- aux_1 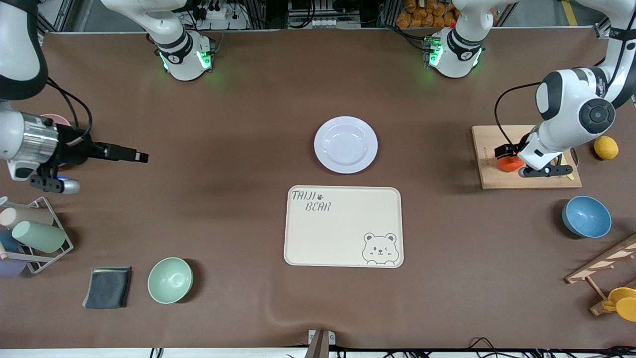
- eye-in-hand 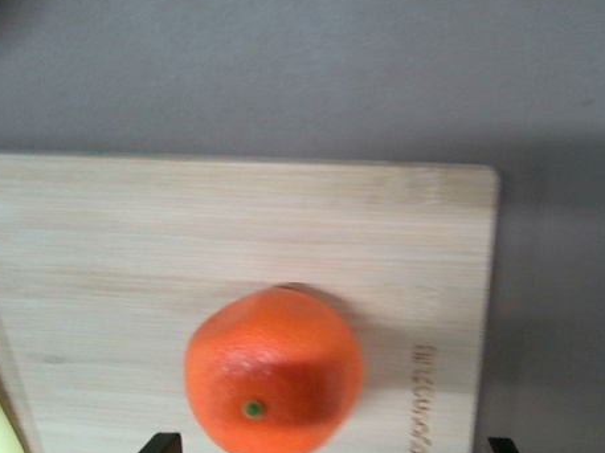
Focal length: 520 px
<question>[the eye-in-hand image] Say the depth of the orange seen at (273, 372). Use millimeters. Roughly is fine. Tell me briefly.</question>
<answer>The orange seen at (273, 372) is at a depth of 201 millimeters.</answer>
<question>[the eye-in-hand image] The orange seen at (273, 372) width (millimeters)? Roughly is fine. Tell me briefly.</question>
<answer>Edge to edge, the orange seen at (273, 372) spans 75 millimeters.</answer>
